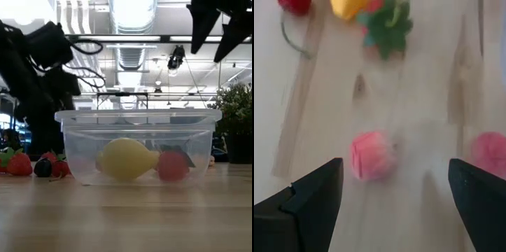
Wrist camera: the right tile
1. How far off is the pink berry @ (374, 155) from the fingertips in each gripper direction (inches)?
Left: 0.4 inches; up: 0.0 inches; forward: 0.5 inches
